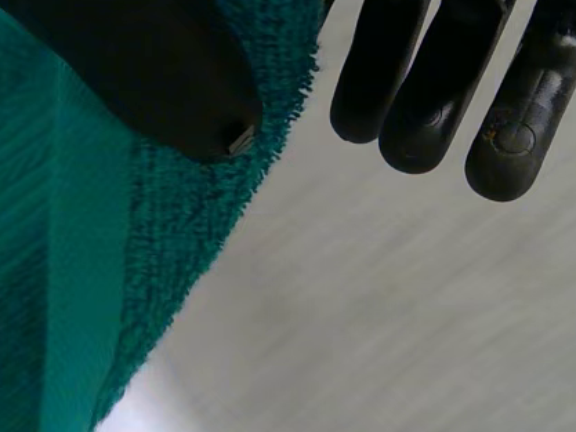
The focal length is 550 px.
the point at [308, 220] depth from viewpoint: 56.5cm
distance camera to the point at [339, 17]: 54.0cm
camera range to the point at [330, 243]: 56.3cm
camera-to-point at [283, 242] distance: 57.1cm
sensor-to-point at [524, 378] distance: 54.2cm
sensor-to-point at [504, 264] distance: 53.5cm
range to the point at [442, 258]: 54.5cm
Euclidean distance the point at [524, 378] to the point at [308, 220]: 27.2cm
